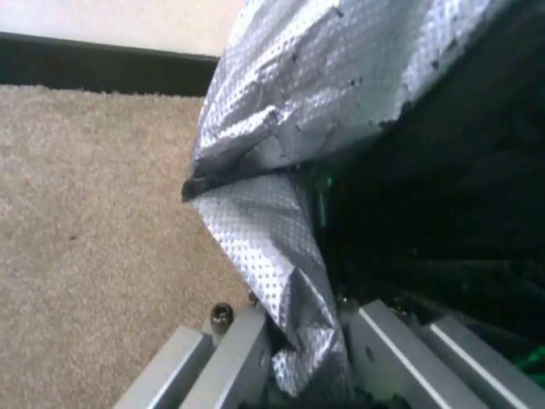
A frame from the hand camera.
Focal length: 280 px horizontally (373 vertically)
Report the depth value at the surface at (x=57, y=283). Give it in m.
0.257 metres.
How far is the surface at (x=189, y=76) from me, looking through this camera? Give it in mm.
436 millimetres.
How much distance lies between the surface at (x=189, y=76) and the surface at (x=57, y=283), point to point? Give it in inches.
11.2 inches.
